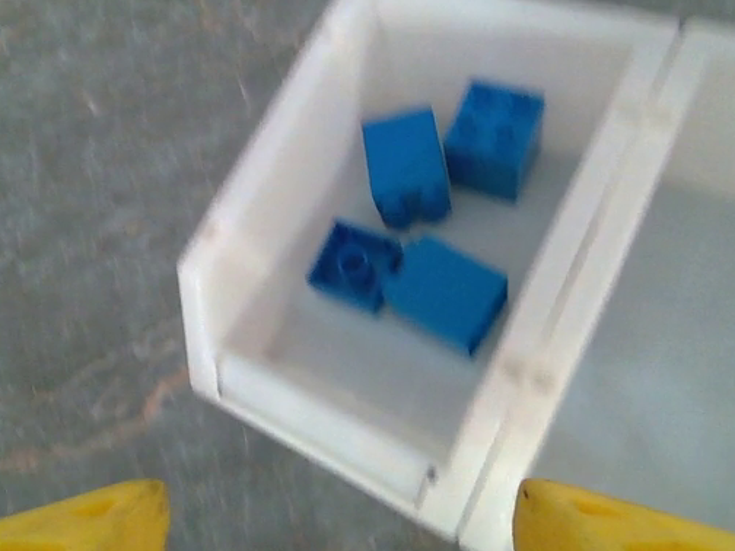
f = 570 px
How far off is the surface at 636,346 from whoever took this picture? 23.1 centimeters
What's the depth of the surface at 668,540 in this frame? 7.1 centimeters
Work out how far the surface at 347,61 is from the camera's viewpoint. 23.0 centimeters
